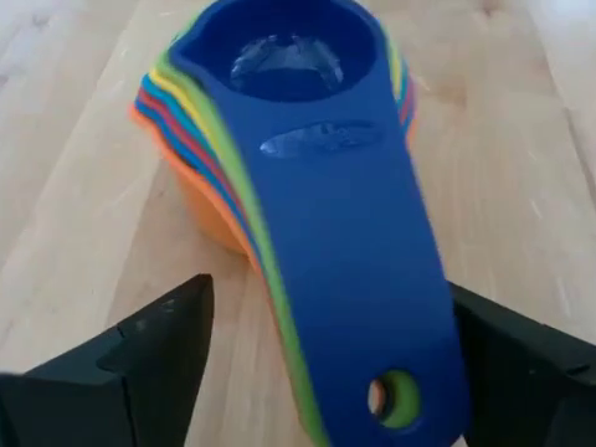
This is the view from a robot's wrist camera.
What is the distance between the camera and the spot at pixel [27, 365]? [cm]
Its depth is about 13.1 cm.
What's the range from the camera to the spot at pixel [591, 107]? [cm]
Around 20.6 cm.
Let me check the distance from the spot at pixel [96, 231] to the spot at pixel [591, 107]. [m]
I'd say 0.239 m.
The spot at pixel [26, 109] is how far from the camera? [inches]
The camera is 7.5 in from the spot at pixel [26, 109].
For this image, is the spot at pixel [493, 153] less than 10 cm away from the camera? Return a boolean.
False
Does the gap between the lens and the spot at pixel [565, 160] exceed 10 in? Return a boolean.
False
